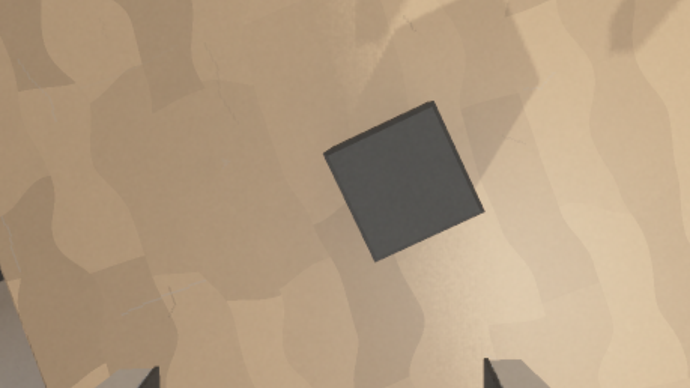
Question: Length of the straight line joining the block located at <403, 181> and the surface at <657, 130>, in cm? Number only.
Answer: 9.0

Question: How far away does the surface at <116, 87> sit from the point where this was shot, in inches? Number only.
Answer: 8.1

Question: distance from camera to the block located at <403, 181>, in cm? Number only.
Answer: 16.9

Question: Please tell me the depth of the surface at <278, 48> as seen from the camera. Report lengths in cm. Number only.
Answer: 20.0

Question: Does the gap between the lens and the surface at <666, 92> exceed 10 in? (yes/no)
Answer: No.

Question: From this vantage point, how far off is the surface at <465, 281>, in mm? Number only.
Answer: 206

